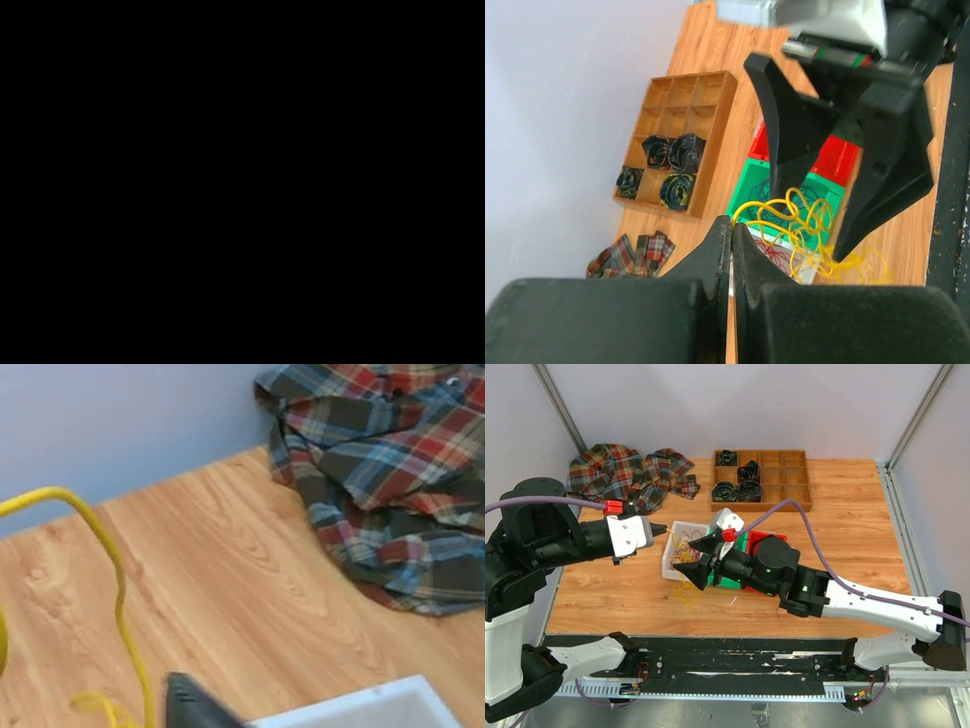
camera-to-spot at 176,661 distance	58.2 centimetres
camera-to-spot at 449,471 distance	71.2 centimetres
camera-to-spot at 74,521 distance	70.2 centimetres
